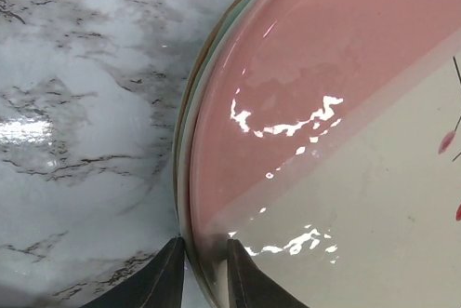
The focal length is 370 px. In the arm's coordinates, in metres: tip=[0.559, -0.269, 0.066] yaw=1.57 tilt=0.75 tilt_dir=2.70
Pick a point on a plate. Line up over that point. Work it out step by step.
Plate: at (353, 154)
Spot straight below the gripper: (204, 246)
Gap right in the image ≈ 0.068 m
Gap up in the image ≈ 0.036 m
Image right, in the arm's axes = (cos(yaw), sin(yaw)) = (cos(1.57), sin(1.57)) = (0.001, 1.000)
Image up, in the arm's axes = (-sin(yaw), cos(yaw)) = (-1.000, 0.001)
Move = gap right · image right + gap up · image up = 0.068 · (0.001, 1.000) + 0.036 · (-1.000, 0.001) = (-0.036, 0.068) m
Target = tip + move = (0.559, -0.269) + (-0.036, 0.068) = (0.523, -0.201) m
Length of the move = √((-0.036)² + 0.068²) = 0.077 m
Already lined up (within 0.02 m)? 0.077 ≥ 0.02, so no
